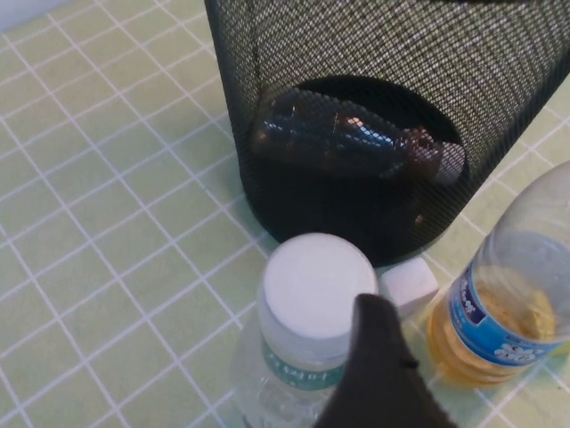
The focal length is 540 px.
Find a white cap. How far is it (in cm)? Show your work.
Location: (315, 275)
Opposite edges: (286, 350), (340, 238)
Apparent span = √((340 - 286)² + (350 - 238)²) = 124 px
Physical span ≈ 4.2 cm
Depth = focal length · physical span / apparent span = 540 · 4.2 / 124 = 18.3 cm
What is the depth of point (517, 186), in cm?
43.4
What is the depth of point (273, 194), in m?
0.390
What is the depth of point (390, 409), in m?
0.073
